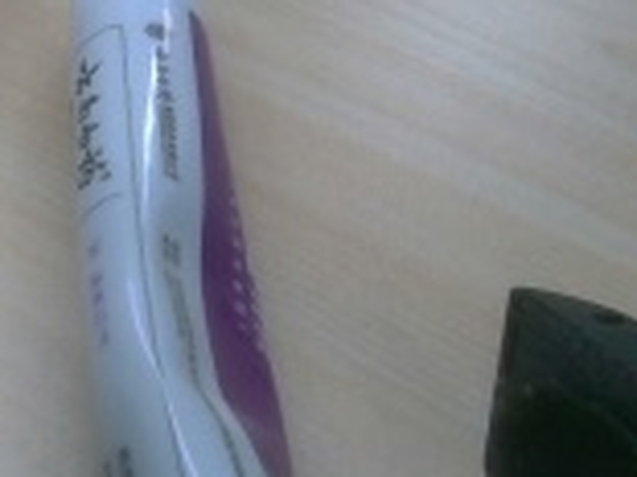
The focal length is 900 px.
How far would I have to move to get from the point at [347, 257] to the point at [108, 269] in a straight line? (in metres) It comes to 0.062m.
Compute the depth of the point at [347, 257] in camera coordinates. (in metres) The depth is 0.182m.
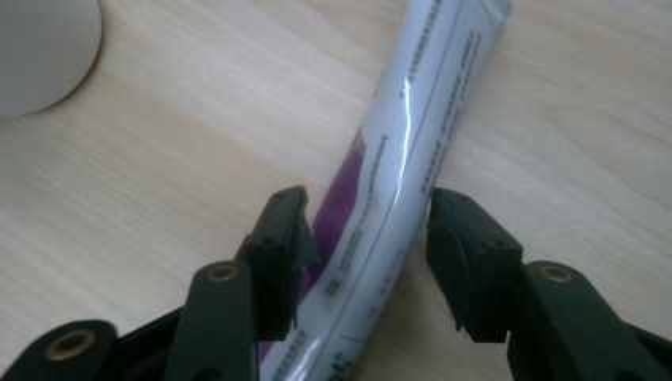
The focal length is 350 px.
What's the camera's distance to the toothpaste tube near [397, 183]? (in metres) It's roughly 0.104m from the lens.
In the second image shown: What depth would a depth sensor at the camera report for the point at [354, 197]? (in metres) It's about 0.110m away.
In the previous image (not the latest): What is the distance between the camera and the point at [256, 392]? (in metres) Roughly 0.139m.
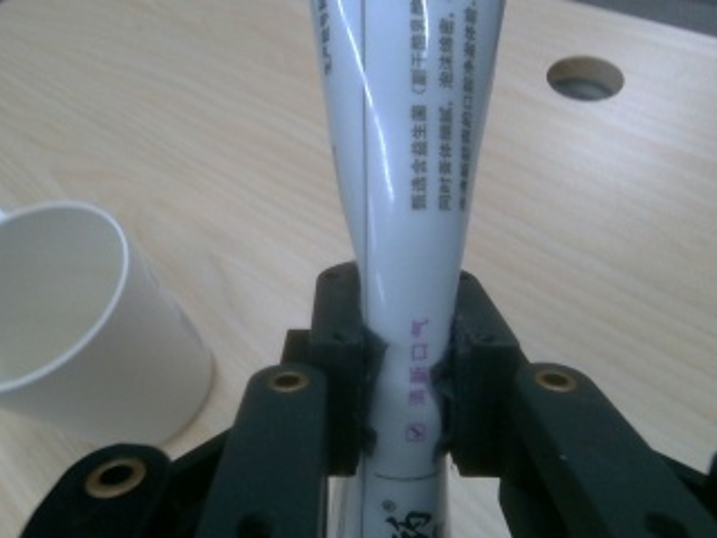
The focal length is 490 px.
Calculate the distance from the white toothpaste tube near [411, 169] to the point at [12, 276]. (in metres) Roughly 0.198m in a straight line.
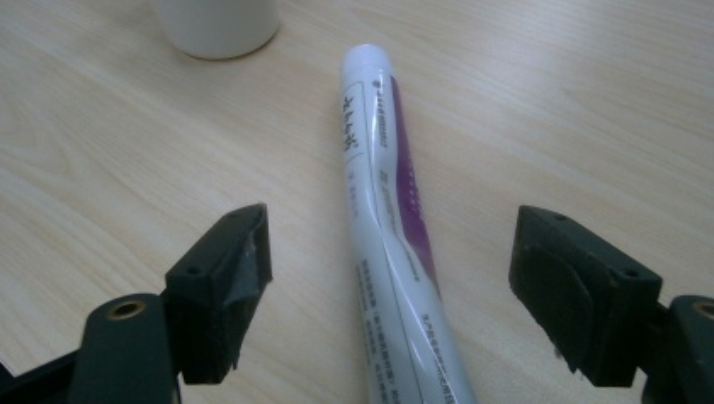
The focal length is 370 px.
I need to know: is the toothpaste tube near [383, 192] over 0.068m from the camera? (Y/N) Y
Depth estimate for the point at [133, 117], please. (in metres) It's 0.194m away.
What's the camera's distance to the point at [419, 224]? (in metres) Maybe 0.140m.
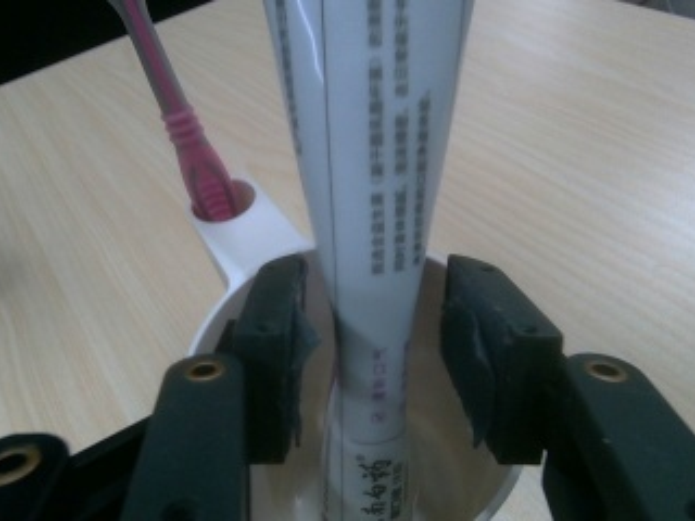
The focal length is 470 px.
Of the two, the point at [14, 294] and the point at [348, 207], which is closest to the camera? The point at [348, 207] sits closer.
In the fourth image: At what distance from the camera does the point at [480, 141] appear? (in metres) That's 0.186m.
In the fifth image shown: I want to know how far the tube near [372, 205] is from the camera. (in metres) Around 0.084m.
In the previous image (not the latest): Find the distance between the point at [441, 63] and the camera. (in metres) It's about 0.221m away.
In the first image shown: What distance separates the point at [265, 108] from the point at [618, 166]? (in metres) 0.076m
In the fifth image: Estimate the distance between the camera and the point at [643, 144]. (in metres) Around 0.290m.
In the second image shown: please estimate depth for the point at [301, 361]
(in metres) 0.105m.
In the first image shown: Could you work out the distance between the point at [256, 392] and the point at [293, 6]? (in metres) 0.120m
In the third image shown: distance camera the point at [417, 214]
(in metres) The point at [417, 214] sits about 0.075m away.
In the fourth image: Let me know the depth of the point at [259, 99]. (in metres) Its depth is about 0.202m.
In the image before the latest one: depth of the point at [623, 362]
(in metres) Somewhere near 0.069m.
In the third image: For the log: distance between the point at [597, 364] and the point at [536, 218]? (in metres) I get 0.090m.
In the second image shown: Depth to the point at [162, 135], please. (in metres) Looks like 0.138m.
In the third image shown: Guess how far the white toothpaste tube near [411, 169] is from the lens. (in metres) That's 0.073m.
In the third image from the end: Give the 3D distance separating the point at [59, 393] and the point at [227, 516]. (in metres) I get 0.154m.
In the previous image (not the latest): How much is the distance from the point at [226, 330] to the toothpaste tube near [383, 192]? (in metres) 0.076m
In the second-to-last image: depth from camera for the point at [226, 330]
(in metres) Somewhere near 0.068m.
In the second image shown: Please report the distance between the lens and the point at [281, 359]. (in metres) Approximately 0.101m.
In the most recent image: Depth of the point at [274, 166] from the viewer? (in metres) 0.308m or so.
